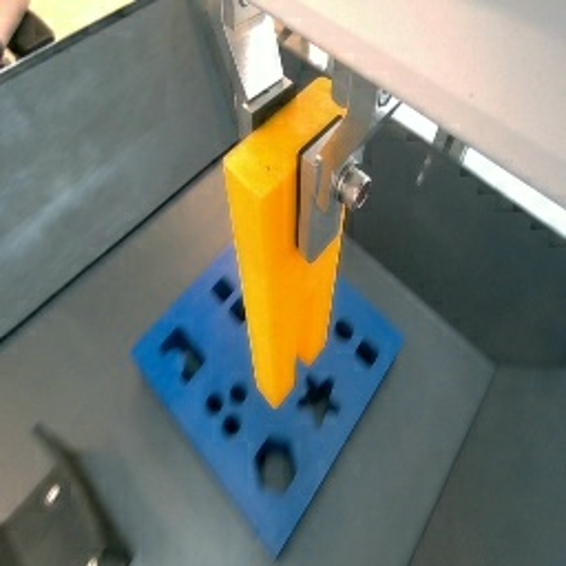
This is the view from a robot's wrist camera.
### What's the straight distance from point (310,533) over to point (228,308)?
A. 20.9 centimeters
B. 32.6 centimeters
A. 20.9 centimeters

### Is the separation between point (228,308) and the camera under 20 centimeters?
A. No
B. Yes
A. No

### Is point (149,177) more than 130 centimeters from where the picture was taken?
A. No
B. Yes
A. No

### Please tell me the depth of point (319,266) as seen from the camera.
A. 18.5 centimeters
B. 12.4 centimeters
A. 18.5 centimeters

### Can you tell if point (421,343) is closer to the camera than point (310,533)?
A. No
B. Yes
A. No

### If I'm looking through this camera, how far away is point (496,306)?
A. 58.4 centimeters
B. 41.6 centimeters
B. 41.6 centimeters

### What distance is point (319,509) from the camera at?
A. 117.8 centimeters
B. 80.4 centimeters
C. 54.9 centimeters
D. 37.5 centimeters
D. 37.5 centimeters

